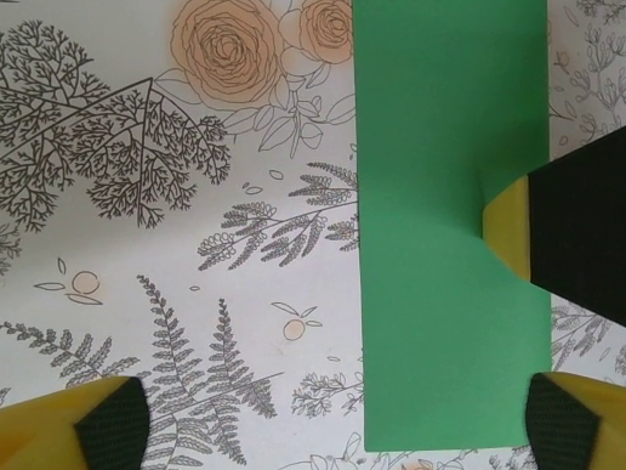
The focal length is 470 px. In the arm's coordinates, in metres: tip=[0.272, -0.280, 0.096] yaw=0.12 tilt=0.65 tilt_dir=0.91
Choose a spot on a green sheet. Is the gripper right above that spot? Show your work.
Green sheet: at (453, 86)
Spot straight below the gripper: (224, 320)
Offset right in the picture ≈ 0.094 m
Offset up in the picture ≈ 0.088 m
Picture right, in the arm's axes = (cos(yaw), sin(yaw)) = (cos(0.12), sin(0.12)) = (0.993, 0.120)
Picture up, in the arm's axes = (-sin(yaw), cos(yaw)) = (-0.120, 0.993)
Move = offset right × picture right + offset up × picture up = 0.094 × (0.993, 0.120) + 0.088 × (-0.120, 0.993) = (0.083, 0.099) m
Target = tip + move = (0.272, -0.280) + (0.083, 0.099) = (0.355, -0.181) m
Distance to move = √(0.083² + 0.099²) = 0.129 m
Lined up (within 0.02 m)? 0.129 ≥ 0.02, so no
